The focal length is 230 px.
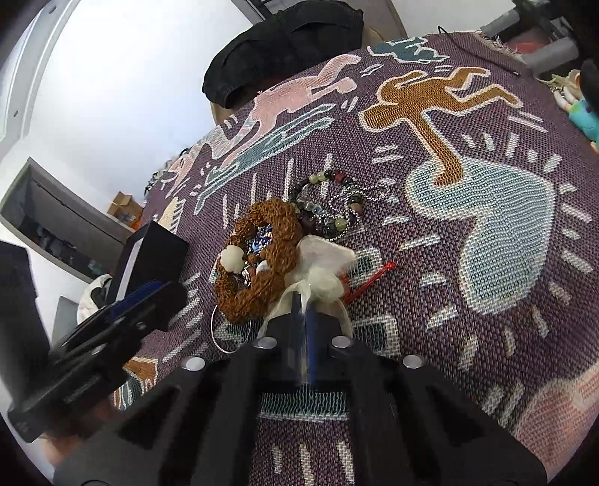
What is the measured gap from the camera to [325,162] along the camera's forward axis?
0.20m

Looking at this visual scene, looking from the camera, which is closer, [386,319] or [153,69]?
[386,319]

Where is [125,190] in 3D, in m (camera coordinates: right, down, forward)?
(-1.884, -0.533, 1.913)

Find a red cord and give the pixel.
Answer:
(371, 280)

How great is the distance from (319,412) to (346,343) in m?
0.06

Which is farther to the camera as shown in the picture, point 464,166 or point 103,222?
point 103,222

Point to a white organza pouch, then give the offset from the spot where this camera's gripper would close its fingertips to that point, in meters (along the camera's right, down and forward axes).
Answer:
[322, 273], offset (0.011, -0.018, -0.004)

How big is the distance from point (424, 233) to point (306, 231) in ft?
0.25

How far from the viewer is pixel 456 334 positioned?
0.292ft

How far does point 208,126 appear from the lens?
5.161 ft

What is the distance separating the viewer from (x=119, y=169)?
66.74 inches

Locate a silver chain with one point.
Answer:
(333, 202)

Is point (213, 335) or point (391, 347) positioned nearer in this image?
point (391, 347)

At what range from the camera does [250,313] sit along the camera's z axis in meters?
0.14

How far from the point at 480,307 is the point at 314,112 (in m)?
0.28

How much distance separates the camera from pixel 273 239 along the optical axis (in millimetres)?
142

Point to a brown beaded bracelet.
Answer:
[262,262]

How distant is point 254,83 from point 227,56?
14.0 cm

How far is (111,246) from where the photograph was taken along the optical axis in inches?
88.57

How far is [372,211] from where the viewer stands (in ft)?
0.50

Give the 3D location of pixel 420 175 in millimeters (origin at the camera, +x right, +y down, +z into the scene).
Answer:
(86, -46, 144)
